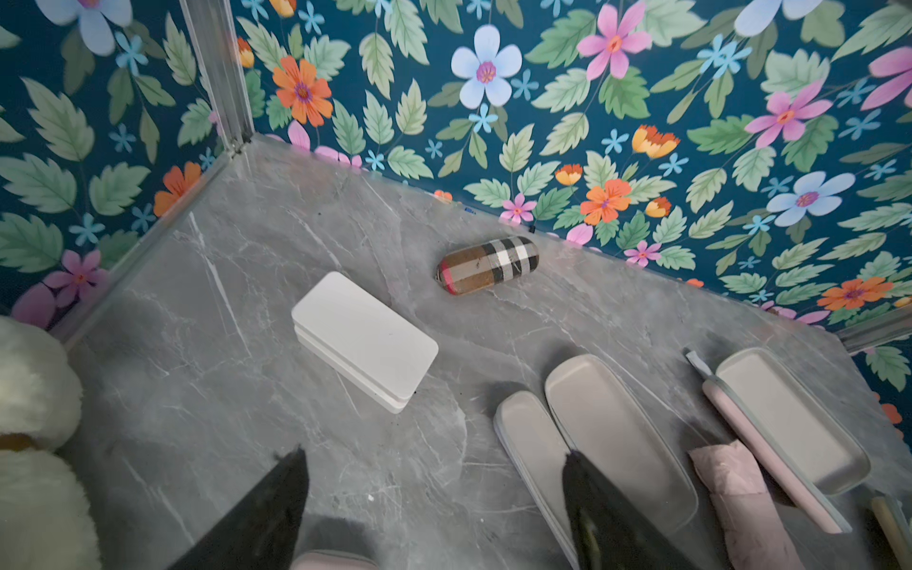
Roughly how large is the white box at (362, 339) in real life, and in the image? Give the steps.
Real size: about 14.0 cm
Edges: (304, 296), (420, 382)
Size in pixels = sqrt((420 - 304)^2 + (382 - 296)^2) = 144 px
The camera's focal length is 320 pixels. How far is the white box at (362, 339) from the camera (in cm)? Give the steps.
Distance = focal length * real size / size in pixels = 320 * 14.0 / 144 = 31.1 cm
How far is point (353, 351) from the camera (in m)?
0.303
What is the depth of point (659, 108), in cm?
40.3
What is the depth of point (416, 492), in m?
0.301
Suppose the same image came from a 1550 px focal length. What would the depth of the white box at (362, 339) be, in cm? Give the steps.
Distance = focal length * real size / size in pixels = 1550 * 14.0 / 144 = 150.7 cm
